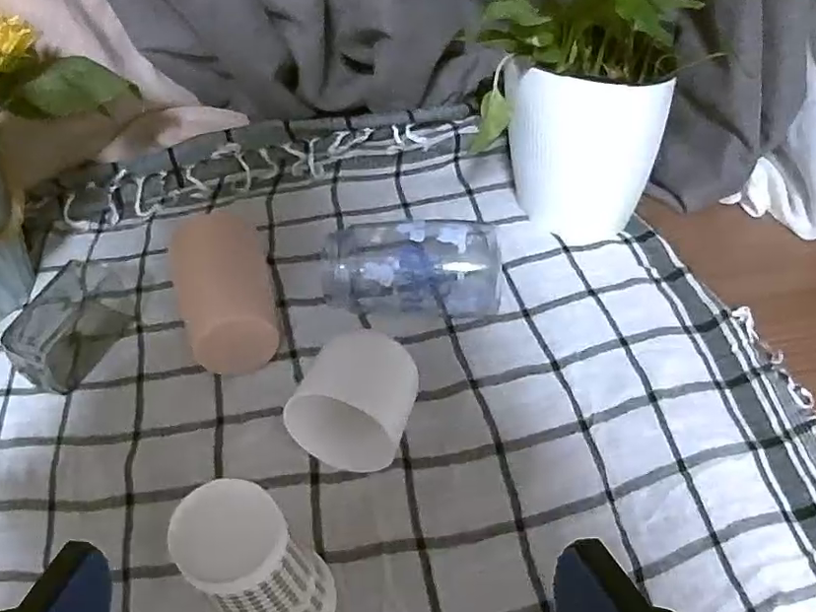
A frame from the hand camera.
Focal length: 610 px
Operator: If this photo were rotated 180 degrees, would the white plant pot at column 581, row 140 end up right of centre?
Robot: no
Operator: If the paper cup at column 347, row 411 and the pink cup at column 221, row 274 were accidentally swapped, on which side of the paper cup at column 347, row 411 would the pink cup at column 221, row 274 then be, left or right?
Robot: right
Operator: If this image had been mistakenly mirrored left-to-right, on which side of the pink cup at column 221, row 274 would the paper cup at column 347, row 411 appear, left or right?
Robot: left
